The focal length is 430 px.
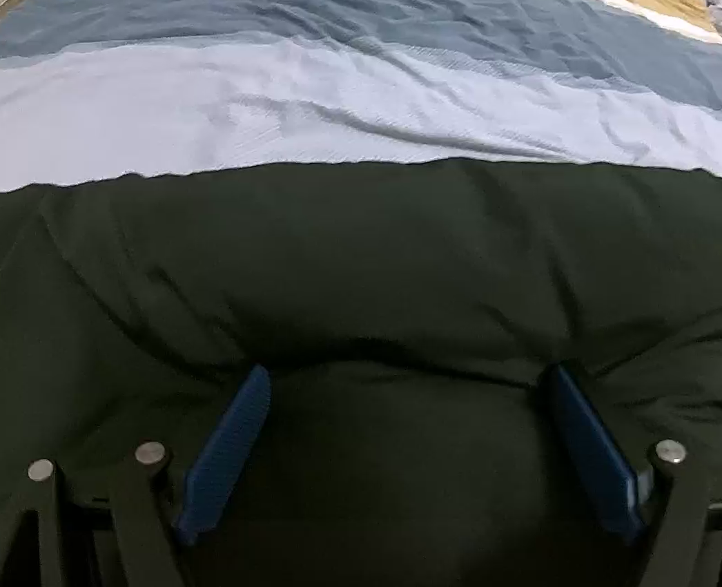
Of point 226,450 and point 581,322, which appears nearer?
point 226,450

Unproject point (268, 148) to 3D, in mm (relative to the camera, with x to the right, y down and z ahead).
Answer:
(-72, -108, 306)

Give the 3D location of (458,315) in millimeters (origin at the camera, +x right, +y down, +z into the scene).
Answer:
(26, 6, 111)

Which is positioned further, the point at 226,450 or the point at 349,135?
the point at 349,135

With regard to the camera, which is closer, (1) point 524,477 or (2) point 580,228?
(1) point 524,477

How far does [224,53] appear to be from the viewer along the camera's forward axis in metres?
0.376

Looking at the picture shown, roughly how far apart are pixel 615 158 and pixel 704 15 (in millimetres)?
861

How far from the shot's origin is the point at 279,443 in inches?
4.19

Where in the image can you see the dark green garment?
(386, 261)

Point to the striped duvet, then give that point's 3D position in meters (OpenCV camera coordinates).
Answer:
(345,76), at (-0.018, -0.196, 0.354)

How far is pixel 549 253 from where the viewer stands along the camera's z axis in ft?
0.368

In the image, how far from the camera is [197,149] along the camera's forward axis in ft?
1.003

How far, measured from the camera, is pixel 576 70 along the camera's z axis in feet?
1.287

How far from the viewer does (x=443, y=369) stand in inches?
4.51

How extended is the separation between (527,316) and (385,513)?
0.064m

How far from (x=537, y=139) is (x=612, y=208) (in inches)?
9.81

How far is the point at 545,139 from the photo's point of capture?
0.328 m

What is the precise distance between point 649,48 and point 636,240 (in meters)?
0.607

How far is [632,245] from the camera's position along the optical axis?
0.110 meters
